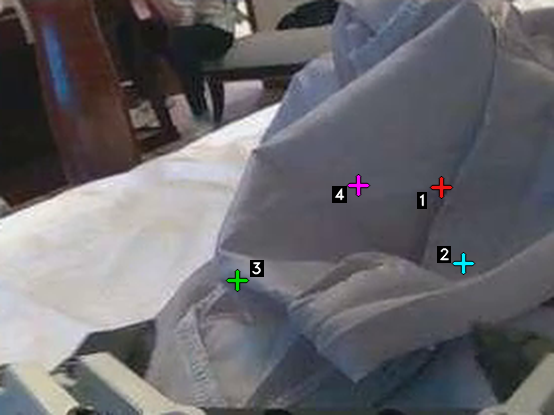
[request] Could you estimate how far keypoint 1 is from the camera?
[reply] Roughly 31.9 cm from the viewpoint.
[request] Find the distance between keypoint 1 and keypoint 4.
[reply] Approximately 3.5 cm.
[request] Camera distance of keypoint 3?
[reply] It's about 28.8 cm away.
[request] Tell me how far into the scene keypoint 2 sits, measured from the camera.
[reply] Depth: 31.3 cm.
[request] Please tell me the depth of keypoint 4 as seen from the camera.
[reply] Roughly 31.4 cm from the viewpoint.
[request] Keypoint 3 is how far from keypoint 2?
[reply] It comes to 9.3 cm.
